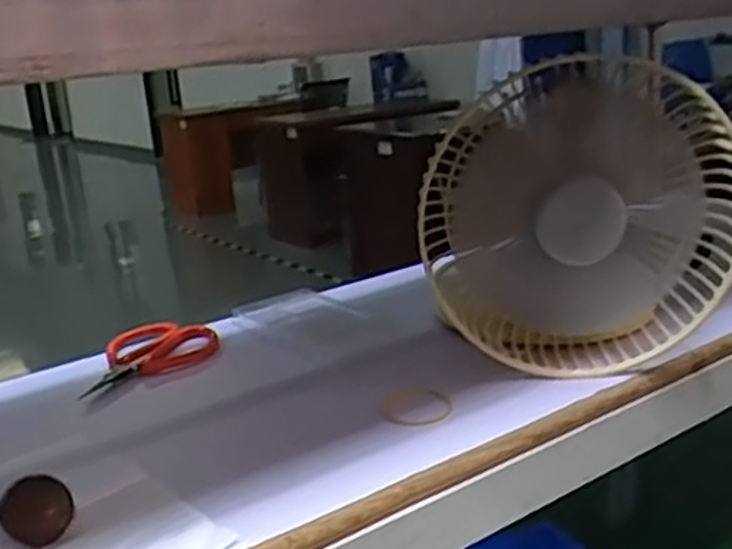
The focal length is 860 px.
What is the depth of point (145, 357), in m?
0.63
